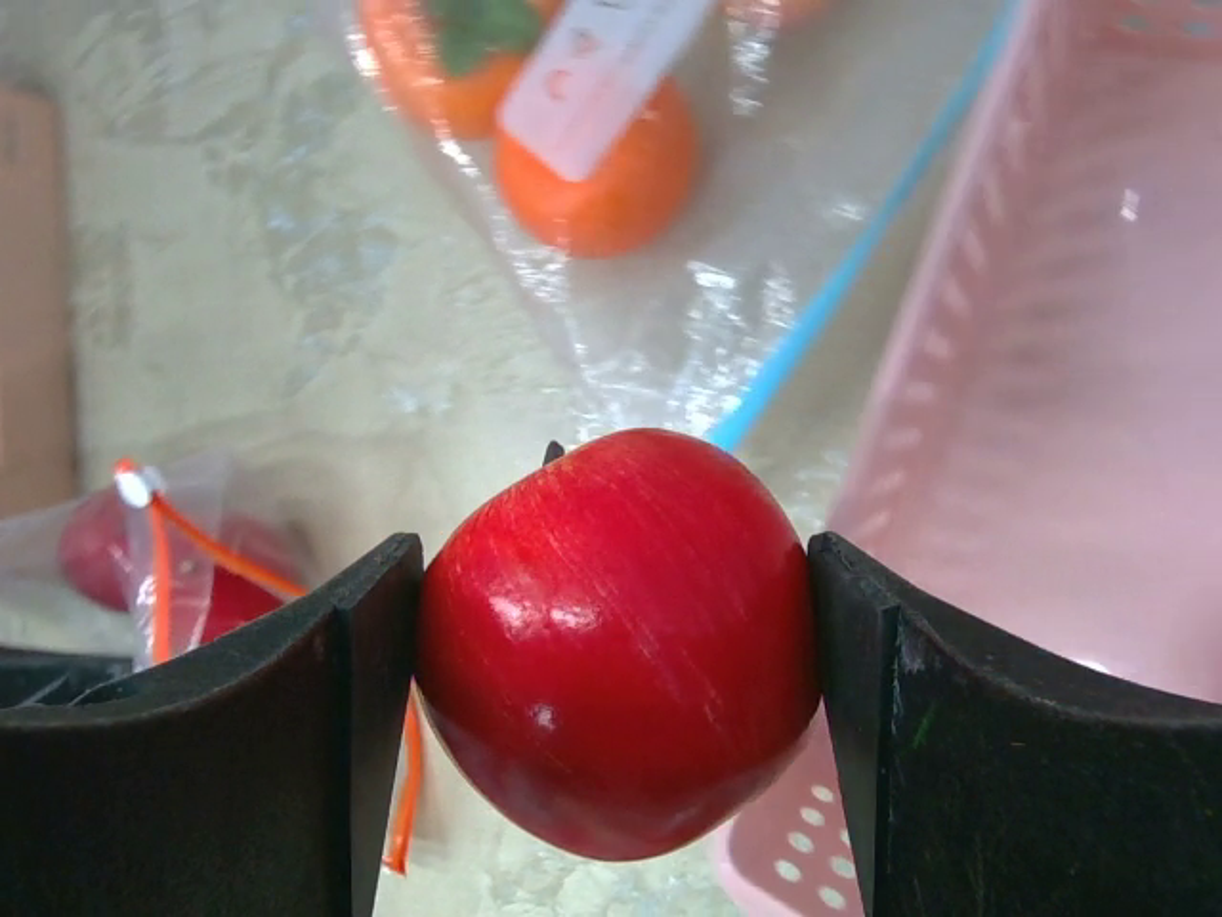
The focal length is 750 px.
Operator: Taking x as the pixel column, increasing rightward, which object would argmin over x return: the red apple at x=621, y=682 or the orange zip strip?
Robot: the orange zip strip
Operator: In a Cartesian frame with y pointing up over the image, would subtracting the y of the orange zip strip from the y of the red apple give a negative or positive number?
Robot: negative
Operator: If both were identical tools, which would look smaller to this wrist camera, the red apple or the orange zip strip?
Robot: the orange zip strip
Operator: If this photo were mirrored horizontally, would the orange zip strip appear to the left or right of the red apple?
Robot: right
Operator: If the camera may only move in a straight line, which of the orange zip strip or the red apple is the longer trip to bump?
Robot: the orange zip strip
Operator: Treating the image as a 2D array with row 0 at the bottom, is the orange zip strip in a lower-numbered row than the red apple?
Robot: no
